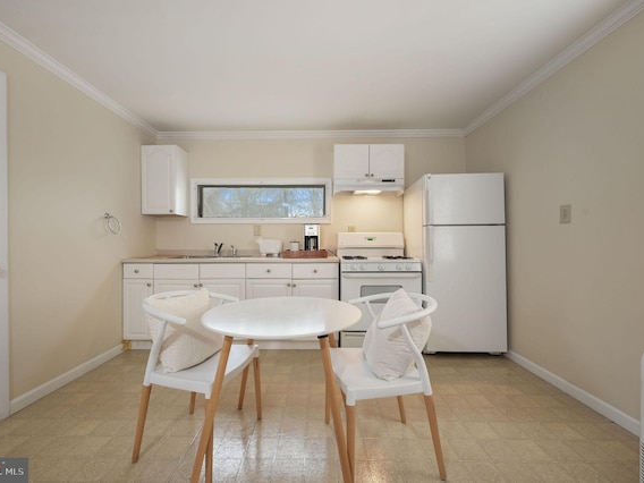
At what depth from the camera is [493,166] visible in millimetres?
3145

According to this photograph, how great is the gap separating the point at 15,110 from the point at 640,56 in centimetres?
376

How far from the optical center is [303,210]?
375cm

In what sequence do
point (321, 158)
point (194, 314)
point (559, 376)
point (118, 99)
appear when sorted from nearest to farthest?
1. point (194, 314)
2. point (559, 376)
3. point (118, 99)
4. point (321, 158)

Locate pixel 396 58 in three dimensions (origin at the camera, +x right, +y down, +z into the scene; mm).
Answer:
(532, -1322, 2234)

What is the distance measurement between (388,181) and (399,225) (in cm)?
60

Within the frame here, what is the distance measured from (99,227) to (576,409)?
3893 millimetres

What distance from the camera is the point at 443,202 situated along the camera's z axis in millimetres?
2902

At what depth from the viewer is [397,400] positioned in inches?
75.2

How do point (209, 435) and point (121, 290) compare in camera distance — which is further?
point (121, 290)

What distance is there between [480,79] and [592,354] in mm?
2188

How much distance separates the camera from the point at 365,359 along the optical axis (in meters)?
1.63

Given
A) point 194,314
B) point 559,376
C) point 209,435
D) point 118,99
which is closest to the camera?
point 209,435

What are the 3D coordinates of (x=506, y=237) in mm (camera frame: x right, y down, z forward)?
(1735, -39, 2960)

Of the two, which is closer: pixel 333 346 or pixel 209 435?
pixel 209 435

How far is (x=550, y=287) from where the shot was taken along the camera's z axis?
7.92ft

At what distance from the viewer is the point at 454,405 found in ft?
6.83

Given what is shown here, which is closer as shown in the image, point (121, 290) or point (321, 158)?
point (121, 290)

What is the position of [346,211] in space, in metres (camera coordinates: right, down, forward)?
(0.29, -0.37, 3.74)

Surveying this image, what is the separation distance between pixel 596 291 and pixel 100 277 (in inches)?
150

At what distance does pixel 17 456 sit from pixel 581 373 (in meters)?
3.39

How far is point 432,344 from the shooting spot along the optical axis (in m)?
2.94

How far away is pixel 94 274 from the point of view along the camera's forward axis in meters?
2.62
